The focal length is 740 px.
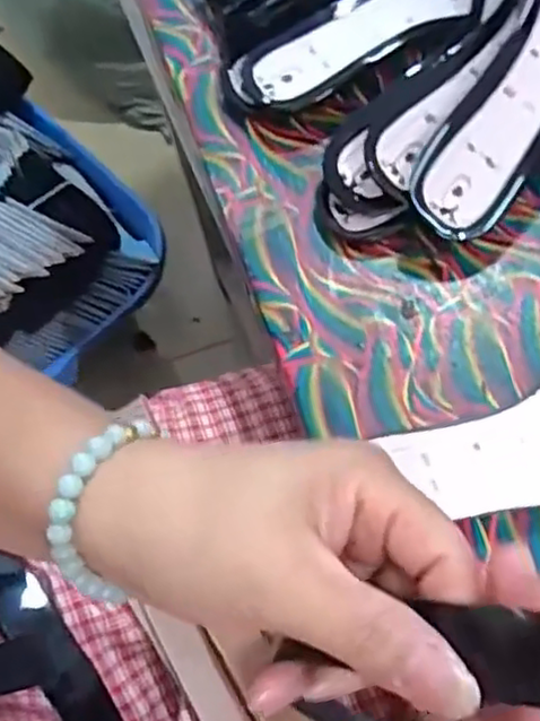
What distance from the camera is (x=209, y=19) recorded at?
1.583 ft

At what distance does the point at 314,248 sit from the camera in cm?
39.9

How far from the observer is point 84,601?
0.400 meters

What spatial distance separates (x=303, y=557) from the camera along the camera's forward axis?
20.3 centimetres

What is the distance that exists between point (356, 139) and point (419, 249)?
0.066 meters

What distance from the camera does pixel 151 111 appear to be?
4.419 ft

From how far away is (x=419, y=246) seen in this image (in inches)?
15.22

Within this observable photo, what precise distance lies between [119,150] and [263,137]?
97.9cm

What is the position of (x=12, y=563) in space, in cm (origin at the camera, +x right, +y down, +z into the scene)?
(-13.3, 11.0, 41.1)

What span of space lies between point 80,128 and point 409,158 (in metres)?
1.101

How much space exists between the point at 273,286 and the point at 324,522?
194 mm

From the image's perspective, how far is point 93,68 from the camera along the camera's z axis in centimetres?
134.8

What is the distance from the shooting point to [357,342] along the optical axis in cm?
37.2

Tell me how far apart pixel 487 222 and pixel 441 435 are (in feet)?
0.381

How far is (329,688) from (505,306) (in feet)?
0.751

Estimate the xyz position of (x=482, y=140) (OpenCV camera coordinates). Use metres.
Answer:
(0.108, -0.109, 0.365)

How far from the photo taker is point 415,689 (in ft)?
0.620

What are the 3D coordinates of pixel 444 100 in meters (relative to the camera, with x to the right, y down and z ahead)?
(0.092, -0.133, 0.380)
